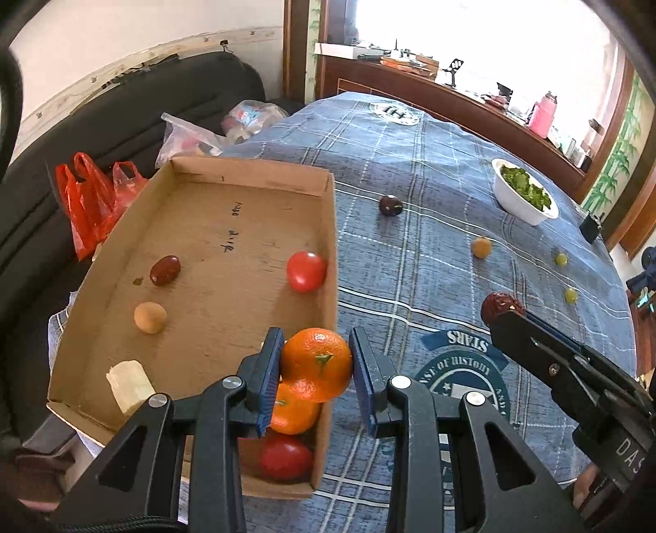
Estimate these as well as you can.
**Question:** Judging from the image, how far is the blue checked tablecloth near (410, 267) from the small orange fruit near (481, 247)?
**Answer:** Roughly 10.2 cm

**Question:** Judging from the image, how far is the red date near (164, 271) from the cardboard box near (332, 230)?
**Answer:** Roughly 15.2 cm

**Question:** Judging from the image, how far is the tan round fruit near (150, 318) from the dark plum near (390, 205)?
**Answer:** Roughly 26.4 cm

**Question:** Judging from the image, how far is the spot at pixel (219, 335) from the spot at pixel (217, 69)?
**Answer:** Roughly 116.4 cm

**Question:** Judging from the image, how far is the spot at pixel (343, 247) from the spot at pixel (129, 109)?
**Answer:** Roughly 100.9 cm

**Question:** Judging from the image, how far is the spot at pixel (126, 311) from the spot at pixel (190, 337)?
**Answer:** Roughly 7.1 cm

**Question:** What's the z-distance of the tan round fruit near (150, 318) from the camera?
**Answer:** Roughly 15.8 cm

**Question:** What distance separates the small orange fruit near (481, 247) from the camera?
**Answer:** Roughly 25.1 cm

